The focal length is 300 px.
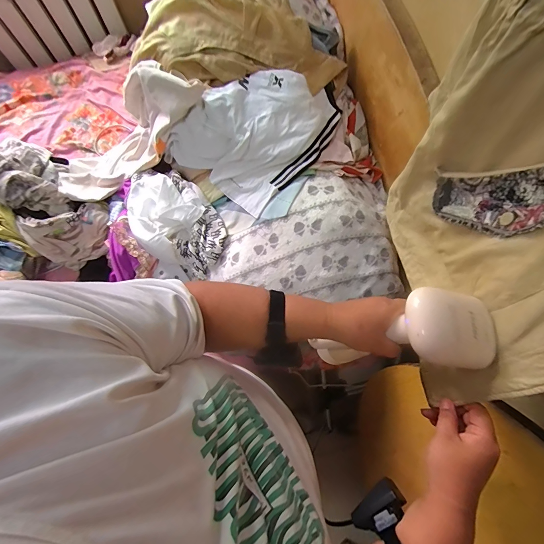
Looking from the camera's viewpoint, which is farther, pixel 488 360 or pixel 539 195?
pixel 488 360

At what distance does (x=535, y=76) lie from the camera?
12.04 inches

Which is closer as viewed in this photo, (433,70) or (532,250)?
(532,250)

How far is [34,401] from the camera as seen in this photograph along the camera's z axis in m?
0.174

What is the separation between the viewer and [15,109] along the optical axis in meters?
0.915

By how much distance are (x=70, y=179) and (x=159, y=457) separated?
0.889 metres

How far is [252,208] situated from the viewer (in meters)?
0.758

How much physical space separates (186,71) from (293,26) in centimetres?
29.5

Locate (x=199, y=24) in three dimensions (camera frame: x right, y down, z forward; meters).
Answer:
(-0.176, -0.600, 0.725)

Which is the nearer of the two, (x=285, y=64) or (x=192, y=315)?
(x=192, y=315)

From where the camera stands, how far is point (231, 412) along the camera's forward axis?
31.3cm

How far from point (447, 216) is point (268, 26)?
0.663 meters

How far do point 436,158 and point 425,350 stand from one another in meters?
0.275

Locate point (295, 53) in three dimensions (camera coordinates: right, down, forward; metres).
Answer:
(0.059, -0.555, 0.757)

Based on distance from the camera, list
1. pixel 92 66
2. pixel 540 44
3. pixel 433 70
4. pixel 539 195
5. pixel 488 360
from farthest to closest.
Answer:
pixel 92 66, pixel 433 70, pixel 488 360, pixel 539 195, pixel 540 44

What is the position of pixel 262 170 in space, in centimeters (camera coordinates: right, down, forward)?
(-2.3, -25.9, 76.2)

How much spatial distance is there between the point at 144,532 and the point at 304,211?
2.107ft

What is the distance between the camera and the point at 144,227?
78.0cm

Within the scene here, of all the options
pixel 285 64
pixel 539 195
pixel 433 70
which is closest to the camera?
pixel 539 195

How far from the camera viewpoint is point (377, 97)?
781 mm

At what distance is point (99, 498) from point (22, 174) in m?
0.872

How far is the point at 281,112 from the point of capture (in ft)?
2.433

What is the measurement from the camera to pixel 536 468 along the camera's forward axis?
17.32 inches
